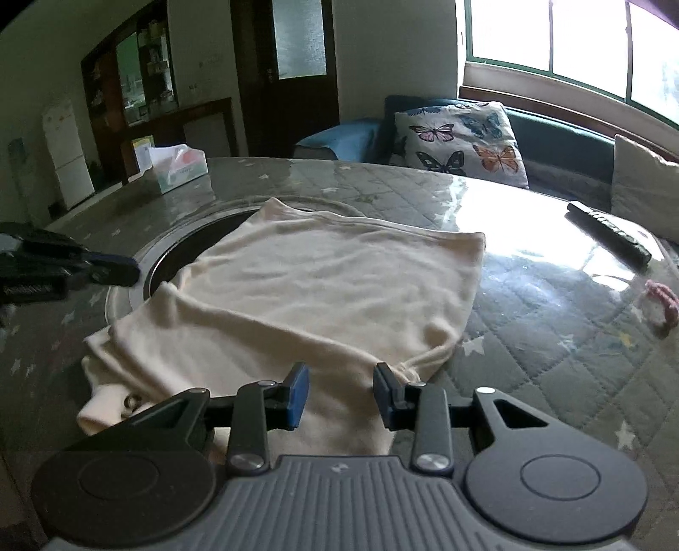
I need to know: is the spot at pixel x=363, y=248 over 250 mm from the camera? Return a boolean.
true
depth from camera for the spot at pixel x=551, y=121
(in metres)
I'd say 1.257 m.
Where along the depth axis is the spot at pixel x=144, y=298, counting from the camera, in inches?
Depth: 11.5 in.
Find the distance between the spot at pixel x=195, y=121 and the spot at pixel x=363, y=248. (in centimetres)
The distance is about 284.4 cm.
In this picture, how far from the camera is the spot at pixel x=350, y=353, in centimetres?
18.9 cm or so.
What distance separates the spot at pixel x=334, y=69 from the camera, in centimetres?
It's 170.4 cm away.
